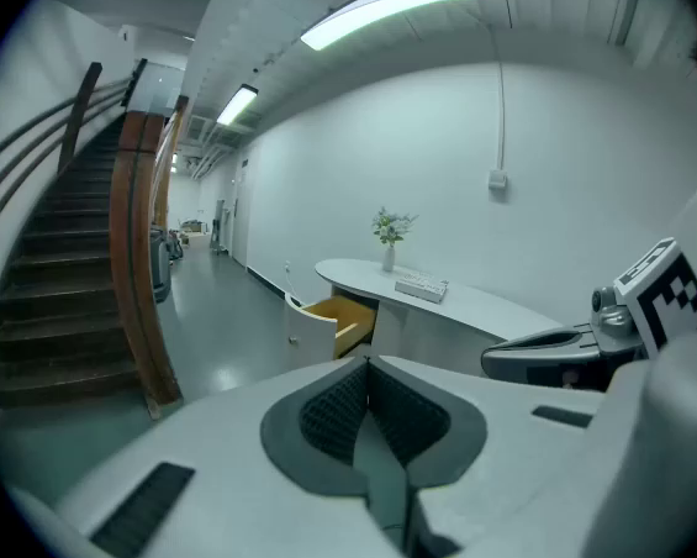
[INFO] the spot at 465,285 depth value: 0.89 m
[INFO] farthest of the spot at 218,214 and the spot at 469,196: The spot at 218,214
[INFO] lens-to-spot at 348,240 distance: 1.39 m
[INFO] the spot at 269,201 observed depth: 2.16 m
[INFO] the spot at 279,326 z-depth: 1.60 m
